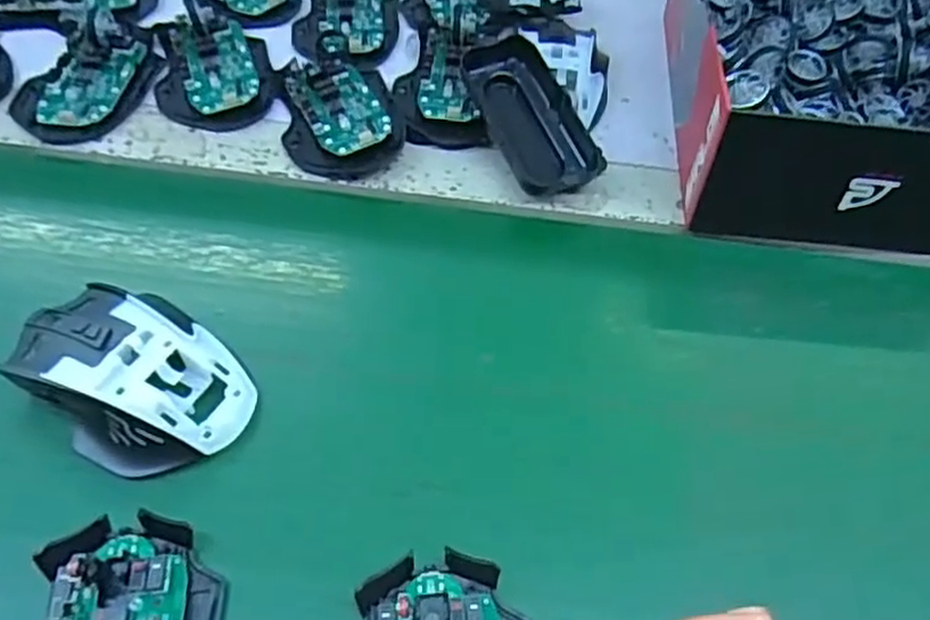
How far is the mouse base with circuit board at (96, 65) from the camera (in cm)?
49.0
